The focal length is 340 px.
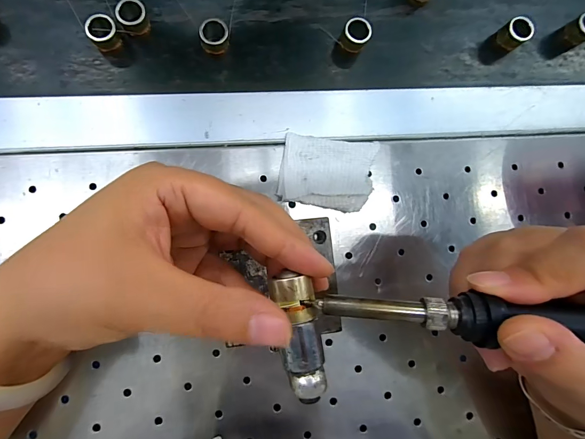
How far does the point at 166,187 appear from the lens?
138 millimetres

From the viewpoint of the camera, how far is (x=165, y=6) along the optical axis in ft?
0.810

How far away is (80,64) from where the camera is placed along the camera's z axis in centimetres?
23.4

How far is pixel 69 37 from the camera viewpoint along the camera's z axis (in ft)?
0.764

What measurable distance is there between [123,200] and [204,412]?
174 mm

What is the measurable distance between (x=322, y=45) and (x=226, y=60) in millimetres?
76

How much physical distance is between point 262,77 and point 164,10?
0.302ft

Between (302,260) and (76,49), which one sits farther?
(76,49)

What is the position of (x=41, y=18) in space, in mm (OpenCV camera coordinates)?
(-191, -152, 234)

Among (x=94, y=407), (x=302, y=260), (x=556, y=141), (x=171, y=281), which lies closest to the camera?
(x=171, y=281)

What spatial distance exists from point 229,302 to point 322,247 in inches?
4.98

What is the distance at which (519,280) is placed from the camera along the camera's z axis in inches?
5.71

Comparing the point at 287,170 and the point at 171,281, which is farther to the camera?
the point at 287,170

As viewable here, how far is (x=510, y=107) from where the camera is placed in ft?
0.923

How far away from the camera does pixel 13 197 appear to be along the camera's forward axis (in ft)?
0.735

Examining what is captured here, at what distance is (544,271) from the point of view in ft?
0.467

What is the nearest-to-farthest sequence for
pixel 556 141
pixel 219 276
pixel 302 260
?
1. pixel 302 260
2. pixel 219 276
3. pixel 556 141

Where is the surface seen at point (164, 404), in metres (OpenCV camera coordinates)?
(-0.088, 0.124, 0.239)

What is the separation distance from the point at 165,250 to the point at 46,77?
0.201m

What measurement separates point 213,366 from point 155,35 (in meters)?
0.247

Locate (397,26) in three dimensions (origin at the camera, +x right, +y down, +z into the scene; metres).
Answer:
(0.086, -0.160, 0.279)

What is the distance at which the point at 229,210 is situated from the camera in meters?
0.147

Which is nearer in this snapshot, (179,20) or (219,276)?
(219,276)
